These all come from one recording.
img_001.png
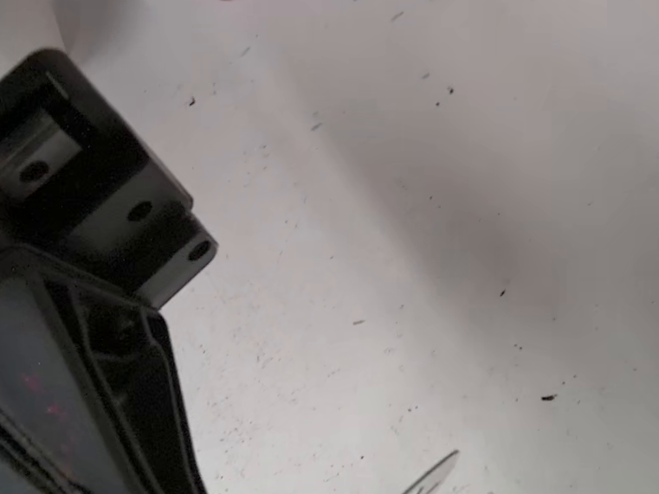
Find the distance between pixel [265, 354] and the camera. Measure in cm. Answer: I'd say 41.1 centimetres.
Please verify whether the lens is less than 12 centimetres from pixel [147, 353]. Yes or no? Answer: no
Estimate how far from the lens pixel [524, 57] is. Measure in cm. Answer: About 48.0 centimetres from the camera.
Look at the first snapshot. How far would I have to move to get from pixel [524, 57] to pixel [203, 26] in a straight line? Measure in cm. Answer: About 27.6 centimetres, straight-line.
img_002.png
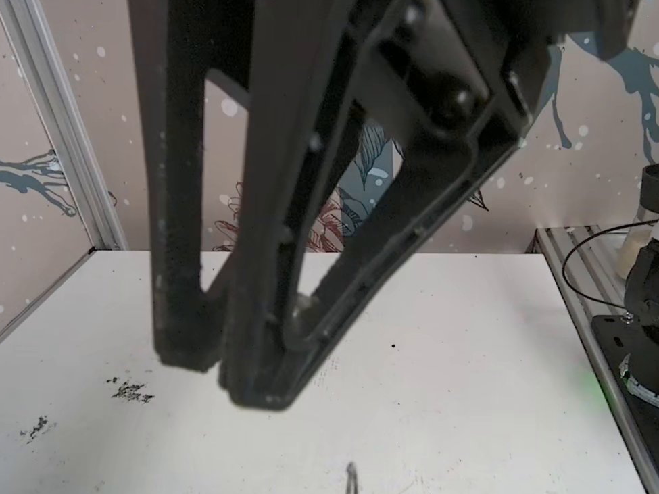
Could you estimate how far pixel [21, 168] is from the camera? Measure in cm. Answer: The depth is 68.0 centimetres.
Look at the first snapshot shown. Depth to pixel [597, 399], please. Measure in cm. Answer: 36.3 centimetres or so.
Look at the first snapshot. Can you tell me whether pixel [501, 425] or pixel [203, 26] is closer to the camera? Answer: The nearer one is pixel [501, 425].
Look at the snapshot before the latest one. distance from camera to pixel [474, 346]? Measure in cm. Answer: 39.0 centimetres from the camera.
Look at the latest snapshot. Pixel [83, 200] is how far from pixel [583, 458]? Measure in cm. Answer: About 79.1 centimetres.
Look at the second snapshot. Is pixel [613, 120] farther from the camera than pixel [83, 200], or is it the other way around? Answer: Pixel [83, 200], I'd say.
